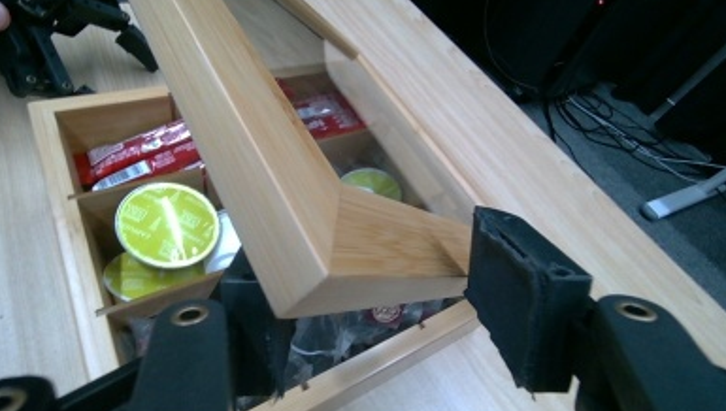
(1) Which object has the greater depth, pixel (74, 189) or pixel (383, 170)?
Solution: pixel (383, 170)
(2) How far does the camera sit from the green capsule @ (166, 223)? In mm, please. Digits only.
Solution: 218
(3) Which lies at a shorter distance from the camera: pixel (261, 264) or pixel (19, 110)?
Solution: pixel (261, 264)
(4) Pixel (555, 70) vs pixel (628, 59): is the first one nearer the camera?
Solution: Yes.
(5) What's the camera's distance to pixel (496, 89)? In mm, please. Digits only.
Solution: 519
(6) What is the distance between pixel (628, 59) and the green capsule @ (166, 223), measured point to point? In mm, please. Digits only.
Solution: 2216
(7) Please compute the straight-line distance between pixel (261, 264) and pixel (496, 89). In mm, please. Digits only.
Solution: 512
